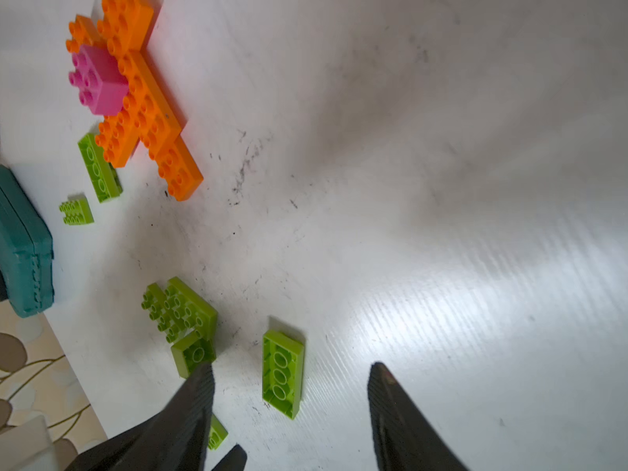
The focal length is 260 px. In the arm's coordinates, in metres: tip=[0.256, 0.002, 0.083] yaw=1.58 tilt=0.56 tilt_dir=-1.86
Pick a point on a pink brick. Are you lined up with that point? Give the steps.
Pink brick: pixel (99, 77)
Spot straight below the gripper: (360, 283)
Gap right in the picture ≈ -0.184 m
Gap up in the picture ≈ 0.117 m
Picture right, in the arm's axes = (cos(yaw), sin(yaw)) = (cos(1.58), sin(1.58)) = (-0.009, 1.000)
Picture up, in the arm's axes = (-sin(yaw), cos(yaw)) = (-1.000, -0.009)
Move = gap right × picture right + gap up × picture up = -0.184 × (-0.009, 1.000) + 0.117 × (-1.000, -0.009) = (-0.115, -0.185) m
New position = tip + move = (0.256, 0.002) + (-0.115, -0.185) = (0.141, -0.183) m
Length of the move = √((-0.115)² + (-0.185)²) = 0.218 m
Lined up (within 0.02 m)? 0.218 ≥ 0.02, so no
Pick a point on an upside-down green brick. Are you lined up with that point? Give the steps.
Upside-down green brick: pixel (282, 373)
Spot straight below the gripper: (360, 283)
Gap right in the picture ≈ -0.055 m
Gap up in the picture ≈ -0.087 m
Picture right, in the arm's axes = (cos(yaw), sin(yaw)) = (cos(1.58), sin(1.58)) = (-0.009, 1.000)
Picture up, in the arm's axes = (-sin(yaw), cos(yaw)) = (-1.000, -0.009)
Move = gap right × picture right + gap up × picture up = -0.055 × (-0.009, 1.000) + (-0.087) × (-1.000, -0.009) = (0.087, -0.054) m
New position = tip + move = (0.256, 0.002) + (0.087, -0.054) = (0.343, -0.052) m
Length of the move = √(0.087² + (-0.054)²) = 0.102 m
Lined up (within 0.02 m)? 0.102 ≥ 0.02, so no
